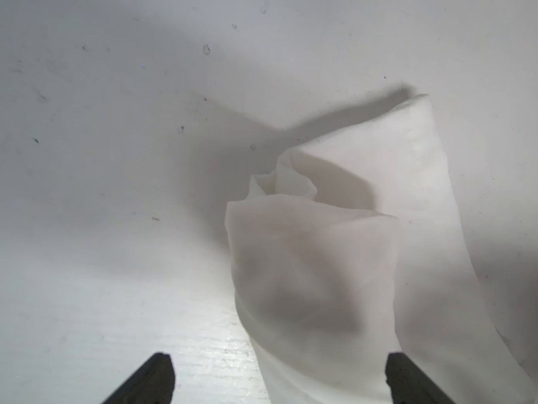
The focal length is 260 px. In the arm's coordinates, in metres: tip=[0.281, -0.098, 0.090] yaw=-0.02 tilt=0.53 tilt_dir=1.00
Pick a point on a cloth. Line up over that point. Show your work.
Cloth: pixel (357, 192)
Going straight down, the gripper lands at: (246, 296)
Error right in the picture ~ 0.079 m
Error up in the picture ~ 0.064 m
Picture right, in the arm's axes = (cos(yaw), sin(yaw)) = (cos(-0.02), sin(-0.02)) = (1.000, -0.020)
Picture up, in the arm's axes = (-sin(yaw), cos(yaw)) = (0.020, 1.000)
Move = error right * picture right + error up * picture up = 0.079 * (1.000, -0.020) + 0.064 * (0.020, 1.000) = (0.080, 0.062) m
New position = tip + move = (0.281, -0.098) + (0.080, 0.062) = (0.361, -0.036) m
Distance to move = sqrt(0.080**2 + 0.062**2) = 0.101 m
Lined up already (within 0.02 m)? 0.101 >= 0.02, so no
